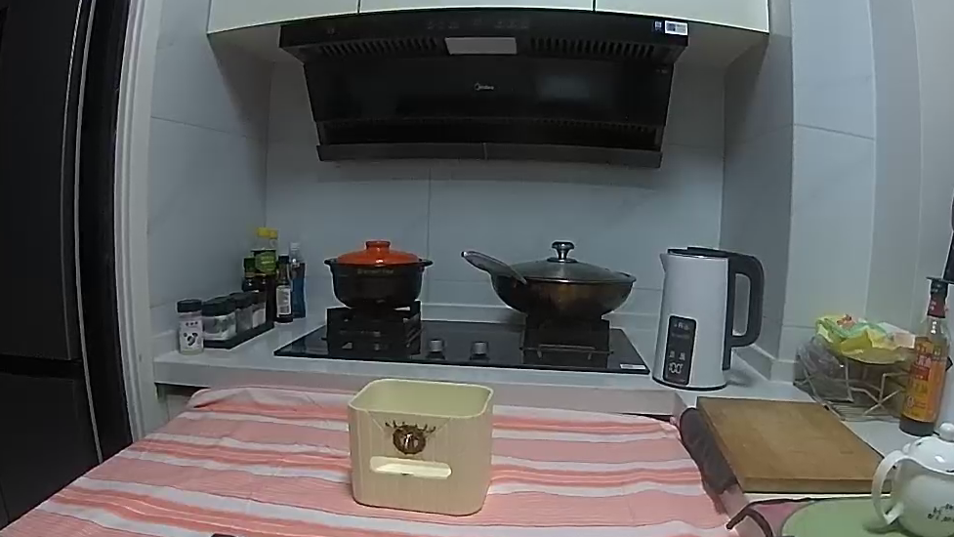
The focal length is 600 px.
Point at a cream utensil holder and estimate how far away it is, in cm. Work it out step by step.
Location: (416, 435)
Opposite edges: (349, 442), (490, 450)
Span in the image = √((490 − 349)² + (450 − 442)²) = 141 px
Actual span ≈ 16.6 cm
Depth = focal length × actual span / span in the image = 600 × 16.6 / 141 = 70.6 cm
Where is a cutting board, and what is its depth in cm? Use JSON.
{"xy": [791, 449], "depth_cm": 70.2}
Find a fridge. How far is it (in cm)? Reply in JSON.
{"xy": [15, 232], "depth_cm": 101.0}
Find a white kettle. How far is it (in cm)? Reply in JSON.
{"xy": [937, 479], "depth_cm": 44.7}
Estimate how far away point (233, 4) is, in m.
1.113
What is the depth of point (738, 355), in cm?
128.4
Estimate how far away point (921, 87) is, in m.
0.795
